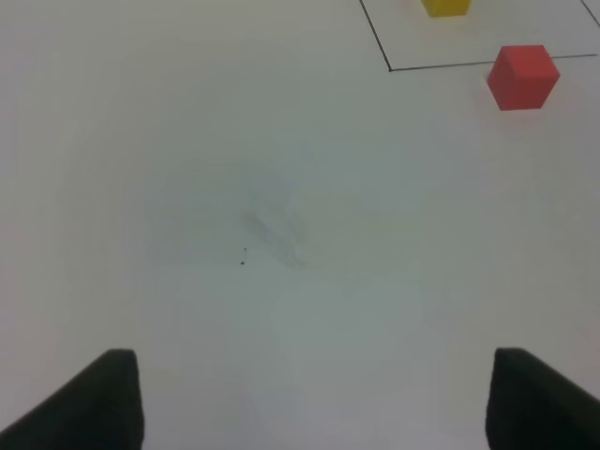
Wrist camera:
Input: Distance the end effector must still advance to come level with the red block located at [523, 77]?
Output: 385 mm or so.
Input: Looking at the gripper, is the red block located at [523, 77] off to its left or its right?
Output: Hmm, right.
